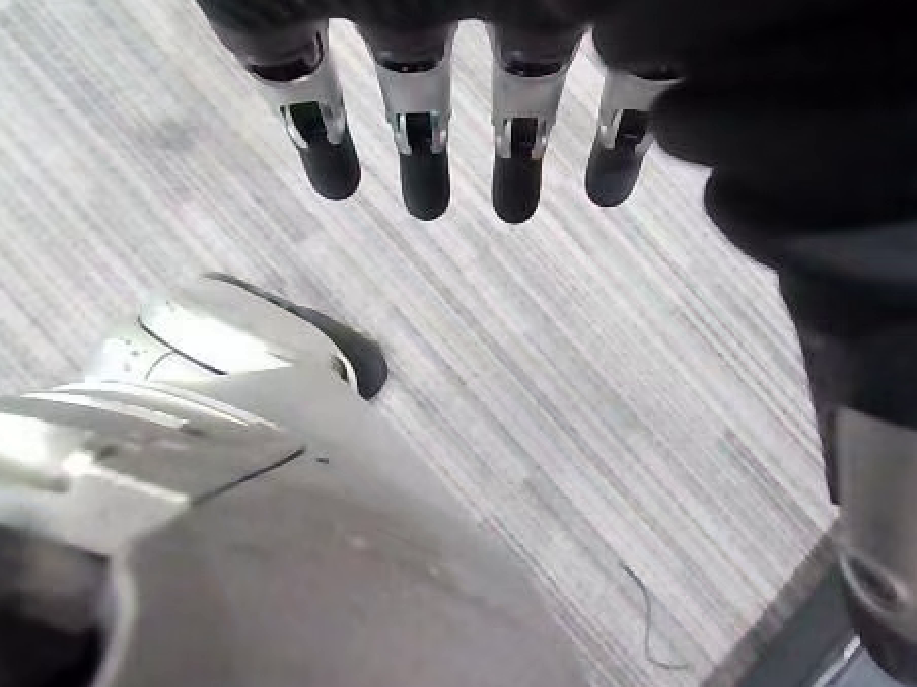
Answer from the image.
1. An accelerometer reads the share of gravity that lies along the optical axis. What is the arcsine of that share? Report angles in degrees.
78°
